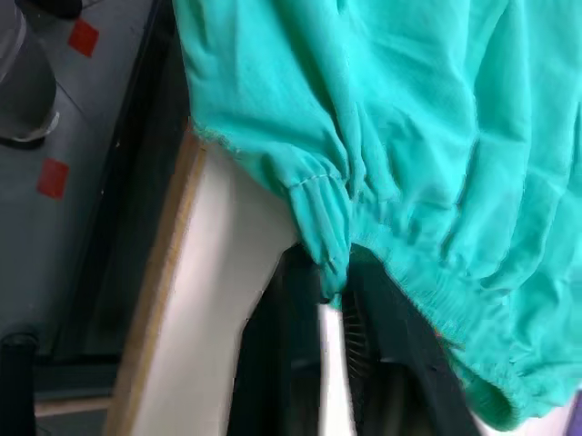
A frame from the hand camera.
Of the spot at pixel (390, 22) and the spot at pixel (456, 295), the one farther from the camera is the spot at pixel (456, 295).
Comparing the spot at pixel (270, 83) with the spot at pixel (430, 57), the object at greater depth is the spot at pixel (430, 57).
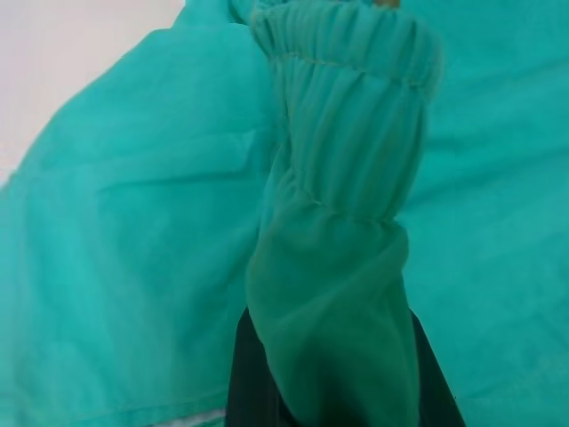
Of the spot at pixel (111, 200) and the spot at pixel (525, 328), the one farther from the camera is the spot at pixel (525, 328).
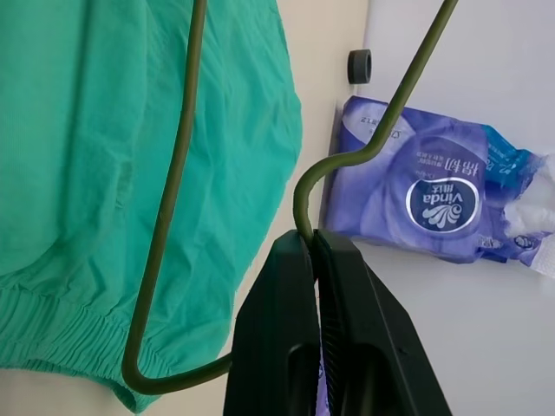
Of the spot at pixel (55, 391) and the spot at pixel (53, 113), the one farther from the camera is the spot at pixel (55, 391).
